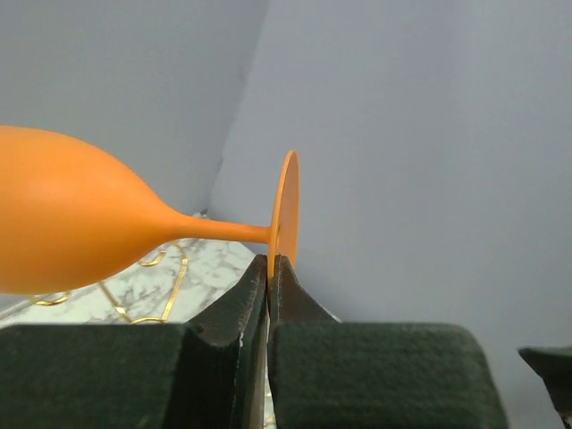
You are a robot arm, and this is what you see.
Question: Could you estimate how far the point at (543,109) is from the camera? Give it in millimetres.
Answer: 552 millimetres.

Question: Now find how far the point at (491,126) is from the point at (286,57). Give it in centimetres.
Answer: 42.4 centimetres.

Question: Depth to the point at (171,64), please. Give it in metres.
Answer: 0.593 metres.

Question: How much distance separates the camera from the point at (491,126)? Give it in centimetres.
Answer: 59.9 centimetres.

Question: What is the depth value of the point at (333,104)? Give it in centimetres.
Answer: 72.9 centimetres.

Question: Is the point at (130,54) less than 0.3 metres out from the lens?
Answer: No.

